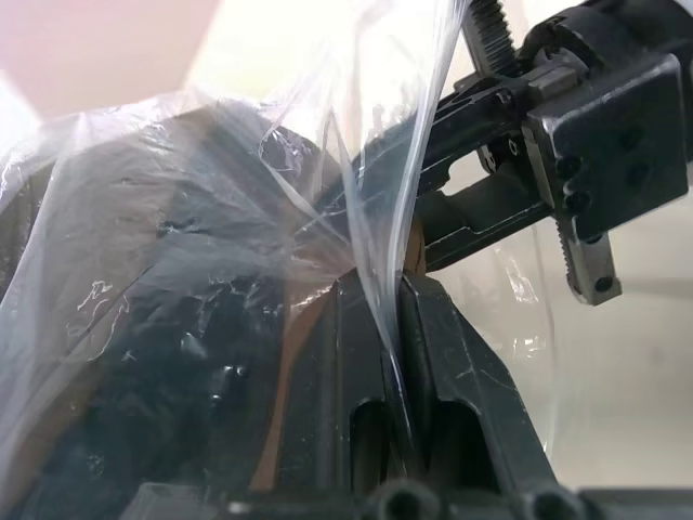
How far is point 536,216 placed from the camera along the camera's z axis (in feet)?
0.375

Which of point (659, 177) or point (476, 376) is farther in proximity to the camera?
point (659, 177)

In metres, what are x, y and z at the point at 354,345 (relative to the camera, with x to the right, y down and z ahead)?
(0.001, 0.013, 0.067)

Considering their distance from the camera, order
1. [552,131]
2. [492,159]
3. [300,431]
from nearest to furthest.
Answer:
[300,431]
[552,131]
[492,159]

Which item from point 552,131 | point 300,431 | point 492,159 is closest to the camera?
point 300,431

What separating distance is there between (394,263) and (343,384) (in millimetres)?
29

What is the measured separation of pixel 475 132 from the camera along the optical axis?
106 mm

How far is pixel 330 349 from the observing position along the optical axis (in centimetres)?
6.7

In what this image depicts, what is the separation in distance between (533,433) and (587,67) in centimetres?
8.4

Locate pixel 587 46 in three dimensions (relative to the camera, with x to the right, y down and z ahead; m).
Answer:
(0.055, -0.050, 0.097)

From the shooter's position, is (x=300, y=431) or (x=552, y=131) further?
(x=552, y=131)

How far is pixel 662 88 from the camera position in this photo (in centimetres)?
9.0

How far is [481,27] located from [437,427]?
107 mm

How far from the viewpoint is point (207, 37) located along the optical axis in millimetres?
351

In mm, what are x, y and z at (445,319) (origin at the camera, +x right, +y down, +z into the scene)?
(16, 10, 71)

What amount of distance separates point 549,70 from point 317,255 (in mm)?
75

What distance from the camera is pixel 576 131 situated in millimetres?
92

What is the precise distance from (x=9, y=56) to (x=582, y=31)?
42.1cm

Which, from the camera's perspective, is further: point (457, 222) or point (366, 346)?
point (457, 222)

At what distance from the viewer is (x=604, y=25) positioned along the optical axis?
9.9 cm

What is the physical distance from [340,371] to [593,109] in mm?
78

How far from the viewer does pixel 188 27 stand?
0.358m

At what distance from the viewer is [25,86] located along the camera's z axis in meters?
0.322
